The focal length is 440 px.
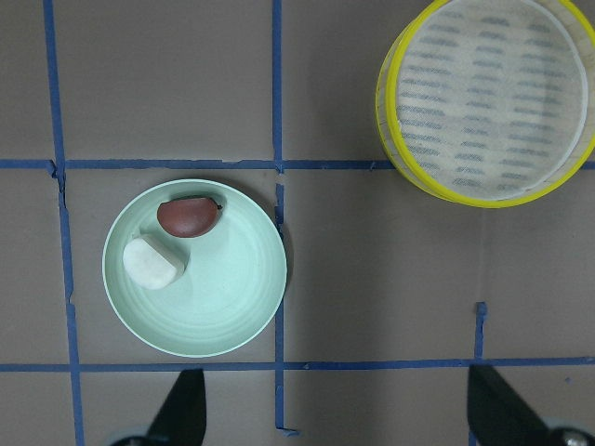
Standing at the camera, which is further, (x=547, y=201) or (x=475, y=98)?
(x=547, y=201)

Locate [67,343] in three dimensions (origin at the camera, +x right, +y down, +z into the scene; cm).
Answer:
(-28.7, 14.4, 52.2)

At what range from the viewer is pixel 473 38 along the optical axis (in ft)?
1.403

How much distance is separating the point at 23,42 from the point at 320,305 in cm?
42.7

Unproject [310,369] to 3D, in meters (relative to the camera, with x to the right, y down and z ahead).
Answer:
(0.006, 0.181, 0.540)

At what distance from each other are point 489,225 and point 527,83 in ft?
0.524

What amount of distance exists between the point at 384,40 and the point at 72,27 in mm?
324

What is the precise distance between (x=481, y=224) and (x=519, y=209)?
0.155 ft

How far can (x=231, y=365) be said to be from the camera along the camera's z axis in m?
0.534

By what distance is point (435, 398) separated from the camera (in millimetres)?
558

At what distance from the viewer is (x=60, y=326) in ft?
1.695

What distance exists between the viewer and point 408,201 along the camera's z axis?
1.632 ft

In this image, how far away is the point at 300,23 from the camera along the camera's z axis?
0.452m

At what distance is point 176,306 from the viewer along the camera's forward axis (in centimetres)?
50.8

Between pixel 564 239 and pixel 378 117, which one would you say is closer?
pixel 378 117

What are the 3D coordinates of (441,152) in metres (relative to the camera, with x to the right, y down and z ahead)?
(0.138, -0.072, 0.441)

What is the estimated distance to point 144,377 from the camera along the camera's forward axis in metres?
0.535

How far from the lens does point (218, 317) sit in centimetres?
51.2

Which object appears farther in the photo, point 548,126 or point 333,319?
point 333,319

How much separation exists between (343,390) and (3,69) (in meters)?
0.530

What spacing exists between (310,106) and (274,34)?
0.082 meters
